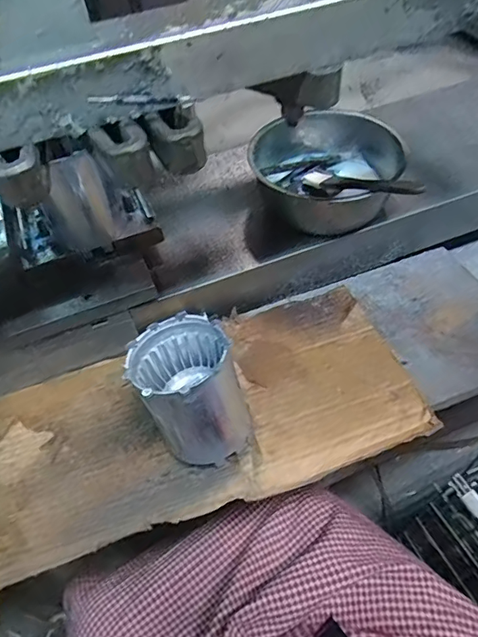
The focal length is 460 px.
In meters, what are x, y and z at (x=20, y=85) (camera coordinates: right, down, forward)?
(-0.123, -0.131, 0.261)

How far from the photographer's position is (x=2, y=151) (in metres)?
0.282

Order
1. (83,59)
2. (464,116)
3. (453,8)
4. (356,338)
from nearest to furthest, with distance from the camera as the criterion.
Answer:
(83,59) < (453,8) < (356,338) < (464,116)

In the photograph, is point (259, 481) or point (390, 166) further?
point (390, 166)

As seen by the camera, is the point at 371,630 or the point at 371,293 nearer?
the point at 371,630

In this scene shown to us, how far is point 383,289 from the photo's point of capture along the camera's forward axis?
60.3 cm

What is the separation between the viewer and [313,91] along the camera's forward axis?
32.8 centimetres

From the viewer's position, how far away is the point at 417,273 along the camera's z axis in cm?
61.0

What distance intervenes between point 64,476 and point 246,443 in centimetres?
18.7

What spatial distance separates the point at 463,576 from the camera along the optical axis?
2.674 ft

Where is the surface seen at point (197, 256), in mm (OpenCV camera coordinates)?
(-54, -80, 595)

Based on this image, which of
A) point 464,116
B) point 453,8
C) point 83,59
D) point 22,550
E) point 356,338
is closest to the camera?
point 83,59

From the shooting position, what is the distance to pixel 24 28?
26.1 centimetres

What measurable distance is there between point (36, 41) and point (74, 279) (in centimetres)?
28.3

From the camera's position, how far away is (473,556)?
79.0 cm

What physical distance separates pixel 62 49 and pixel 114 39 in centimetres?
3.1

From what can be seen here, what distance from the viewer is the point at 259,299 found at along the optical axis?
0.619m

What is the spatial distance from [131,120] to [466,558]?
0.883 m

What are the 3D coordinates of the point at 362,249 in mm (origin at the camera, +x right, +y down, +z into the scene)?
(163, -91, 613)

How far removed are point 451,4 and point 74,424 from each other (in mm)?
499

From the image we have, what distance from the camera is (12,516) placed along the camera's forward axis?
44.5 cm

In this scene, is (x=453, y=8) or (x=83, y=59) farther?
(x=453, y=8)

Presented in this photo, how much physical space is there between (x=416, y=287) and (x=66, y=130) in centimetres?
46.0
